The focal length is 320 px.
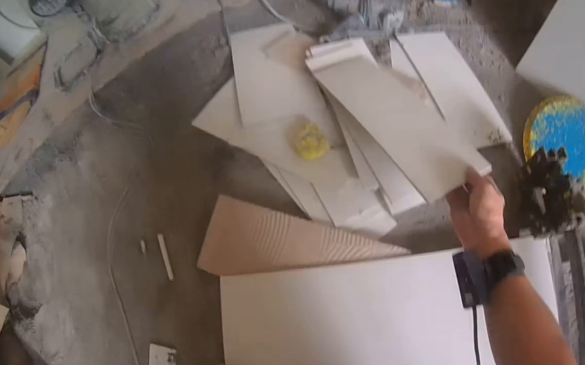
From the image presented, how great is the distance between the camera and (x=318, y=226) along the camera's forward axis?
0.59 m

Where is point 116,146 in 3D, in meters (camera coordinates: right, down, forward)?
(-0.488, -0.110, 0.774)

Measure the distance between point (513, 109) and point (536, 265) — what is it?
40.1 cm

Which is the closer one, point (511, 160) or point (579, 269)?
point (579, 269)

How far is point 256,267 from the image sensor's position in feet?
1.87

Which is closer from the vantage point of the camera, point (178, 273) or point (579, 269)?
point (579, 269)

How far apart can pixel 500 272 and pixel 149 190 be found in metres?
0.72

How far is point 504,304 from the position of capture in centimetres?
26.7

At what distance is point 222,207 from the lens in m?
0.61

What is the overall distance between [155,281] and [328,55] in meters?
0.64

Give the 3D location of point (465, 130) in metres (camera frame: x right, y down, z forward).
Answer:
(0.381, -0.127, 0.625)

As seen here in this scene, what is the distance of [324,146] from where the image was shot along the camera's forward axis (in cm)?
61.6

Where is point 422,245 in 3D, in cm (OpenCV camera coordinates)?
(25.2, 12.0, 56.5)

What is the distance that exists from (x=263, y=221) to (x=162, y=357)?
14.08 inches

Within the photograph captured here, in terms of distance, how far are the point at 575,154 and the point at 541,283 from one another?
33.4 cm

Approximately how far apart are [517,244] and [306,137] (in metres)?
0.47

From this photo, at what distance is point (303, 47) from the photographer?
0.73 m

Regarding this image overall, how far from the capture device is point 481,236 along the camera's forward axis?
352 mm

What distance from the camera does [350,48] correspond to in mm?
712

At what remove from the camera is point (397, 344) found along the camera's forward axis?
1.379 ft
